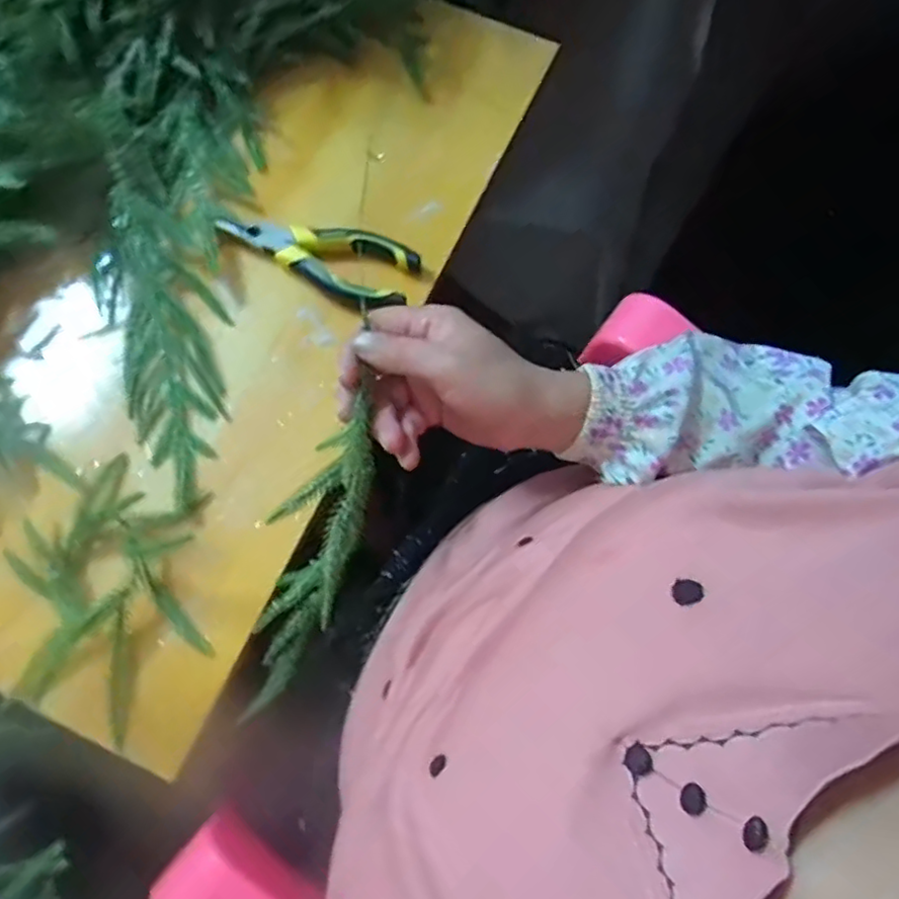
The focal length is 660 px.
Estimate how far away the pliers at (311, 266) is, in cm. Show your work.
Edges: (217, 219), (406, 300)
True span parallel to the image plane: about 14.4 cm
Apparent span = sqrt((406 - 217)^2 + (300 - 219)^2) = 206 px
Distance = focal length * true span / apparent span = 660 * 14.4 / 206 = 46.1 cm
